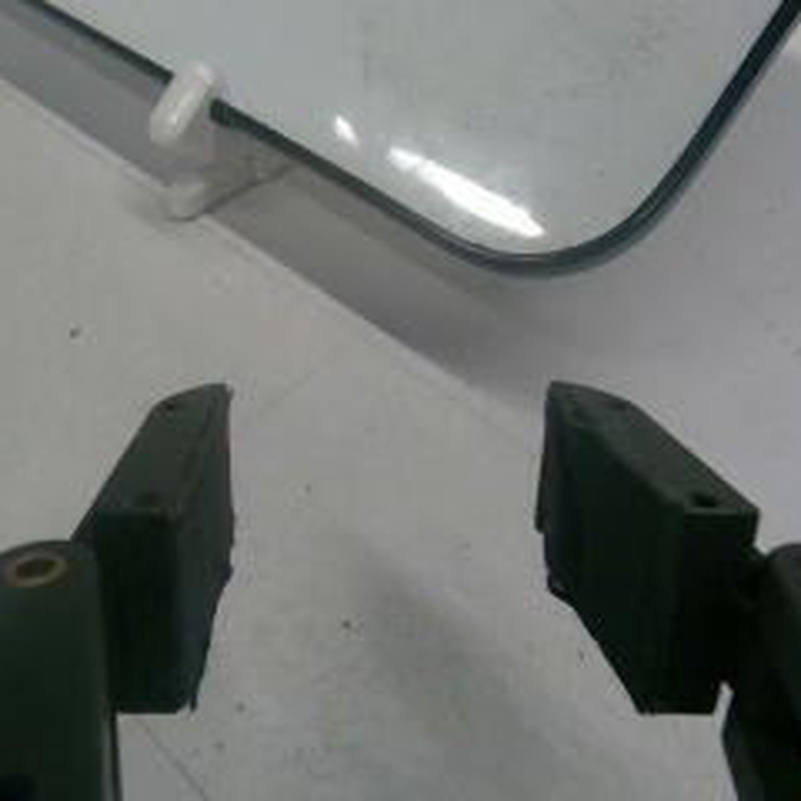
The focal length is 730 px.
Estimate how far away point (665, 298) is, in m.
0.187
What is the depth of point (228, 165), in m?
0.200
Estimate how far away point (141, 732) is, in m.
0.124
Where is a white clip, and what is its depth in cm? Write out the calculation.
Location: (241, 161)
Opposite edges: (158, 104), (234, 193)
Size in the image = √((234 - 158)² + (193 - 104)²) = 117 px
Physical size ≈ 3.3 cm
Depth = focal length · physical size / size in the image = 730 · 3.3 / 117 = 20.6 cm
